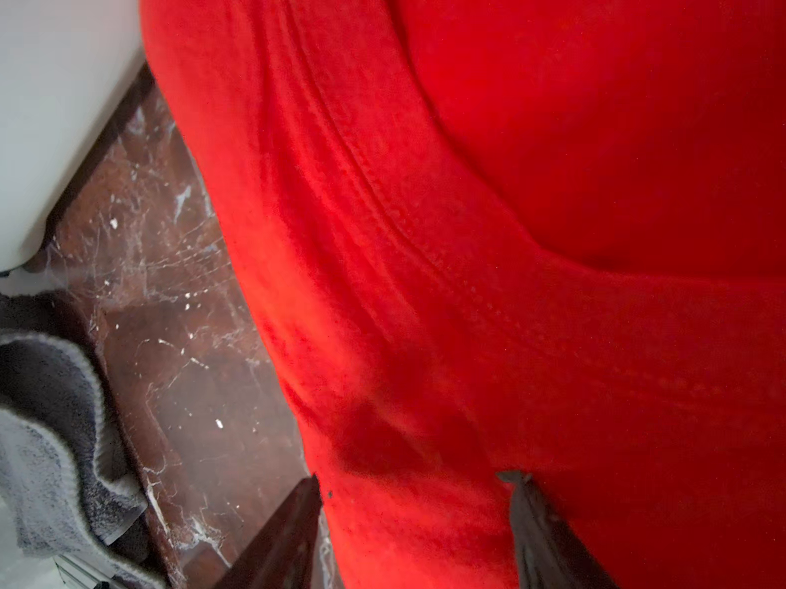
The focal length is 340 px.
Query: If a marble started at the grey terry towel at 21,379 and rolled straight toward the left edge of the photo, would it cross the photo's centre line?
Result: No.
Query: The red shirt at 560,219 gets reached by a sideways scan starting at the image centre if the scan goes which way, left or right?
Result: Right.
